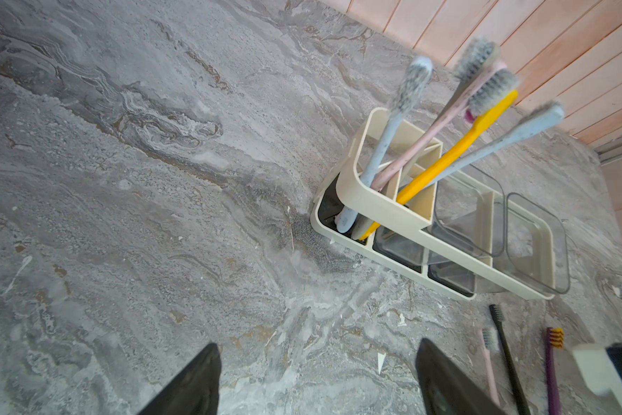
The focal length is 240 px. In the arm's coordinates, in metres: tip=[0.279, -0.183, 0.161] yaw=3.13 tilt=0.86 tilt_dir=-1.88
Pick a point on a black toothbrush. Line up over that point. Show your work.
Black toothbrush: pixel (497, 314)
Going straight down, the gripper lands at: (268, 325)
Offset right in the picture: about 0.296 m
Offset up in the picture: about 0.006 m
Picture right, in the arm's axes = (cos(yaw), sin(yaw)) = (cos(3.13), sin(3.13)) = (-1.000, 0.012)
Picture up, in the arm's axes = (-sin(yaw), cos(yaw)) = (-0.012, -1.000)
Move = offset right * picture right + offset up * picture up = 0.296 * (-1.000, 0.012) + 0.006 * (-0.012, -1.000) = (-0.296, -0.002) m
Target = tip + move = (0.279, -0.183) + (-0.296, -0.002) = (-0.017, -0.185) m
Length of the move = sqrt((-0.296)^2 + (-0.002)^2) = 0.296 m
Already lined up (within 0.02 m)? 0.296 >= 0.02, so no
